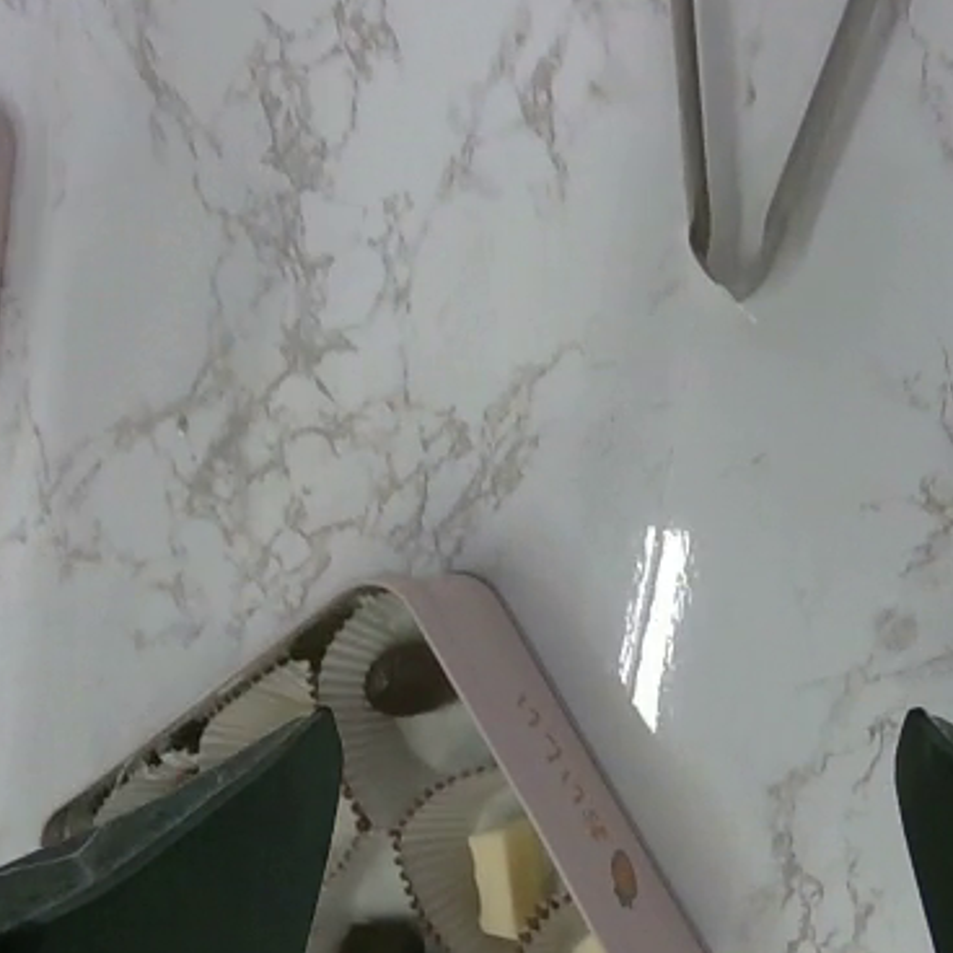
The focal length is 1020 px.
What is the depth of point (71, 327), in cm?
41.5
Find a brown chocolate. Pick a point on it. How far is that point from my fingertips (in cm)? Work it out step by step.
Where the fingertips would meet: at (613, 742), depth ≈ 14.9 cm
Brown chocolate: at (405, 687), depth ≈ 34.0 cm
Forward = object depth - fingertip depth = 34.0 - 14.9 = 19.1 cm
Right of the fingertips ≈ -7.2 cm
Down from the fingertips ≈ 0.8 cm
Straight-line distance = √(forward² + right² + down²) = √(19.1² + (-7.2)² + 0.8²) = 20.4 cm
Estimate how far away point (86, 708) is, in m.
0.419
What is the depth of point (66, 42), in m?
0.410
